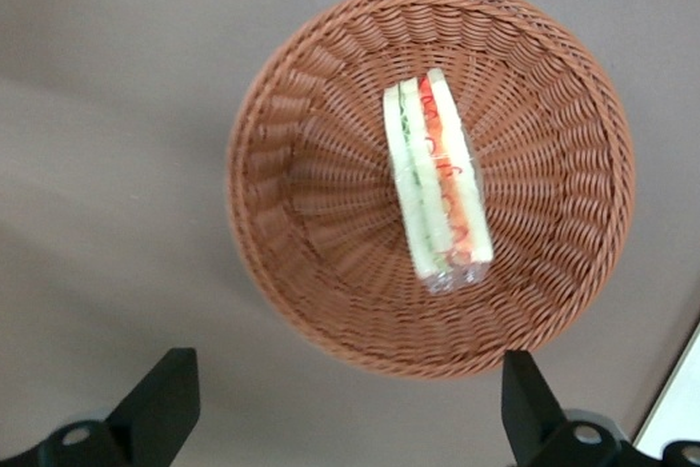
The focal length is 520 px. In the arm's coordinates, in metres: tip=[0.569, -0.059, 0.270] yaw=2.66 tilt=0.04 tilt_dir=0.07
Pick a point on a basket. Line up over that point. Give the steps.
Basket: at (314, 204)
Spot straight below the gripper: (386, 197)
Gap right in the picture ≈ -0.060 m
Gap up in the picture ≈ -0.006 m
Picture right, in the arm's axes = (cos(yaw), sin(yaw)) = (cos(2.66), sin(2.66)) = (-0.886, 0.463)
Picture up, in the arm's axes = (-sin(yaw), cos(yaw)) = (-0.463, -0.886)
Move = gap right × picture right + gap up × picture up = -0.060 × (-0.886, 0.463) + (-0.006) × (-0.463, -0.886) = (0.056, -0.022) m
Target = tip + move = (0.569, -0.059) + (0.056, -0.022) = (0.625, -0.081) m
Distance to move = √(0.056² + (-0.022)²) = 0.060 m
Lined up to begin with (within 0.02 m)? 0.060 ≥ 0.02, so no
